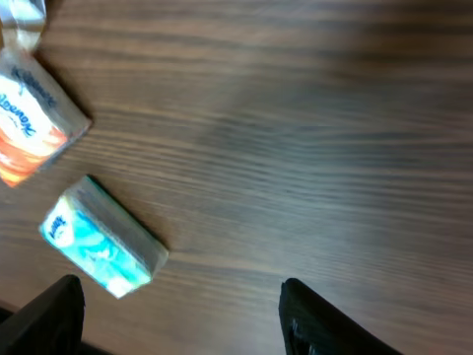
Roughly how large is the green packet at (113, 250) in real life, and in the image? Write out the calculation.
Real size ≈ 7.2 cm
Edge pixels: (59, 199), (147, 282)
Apparent size = √((147 - 59)² + (282 - 199)²) = 121 px
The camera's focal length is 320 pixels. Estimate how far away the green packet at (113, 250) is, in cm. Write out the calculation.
Depth = focal length × real size / apparent size = 320 × 7.2 / 121 = 19.0 cm
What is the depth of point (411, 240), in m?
0.14
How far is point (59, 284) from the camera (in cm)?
8.4
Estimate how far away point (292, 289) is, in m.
0.09
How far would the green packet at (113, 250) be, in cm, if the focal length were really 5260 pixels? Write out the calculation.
Depth = focal length × real size / apparent size = 5260 × 7.2 / 121 = 313.0 cm
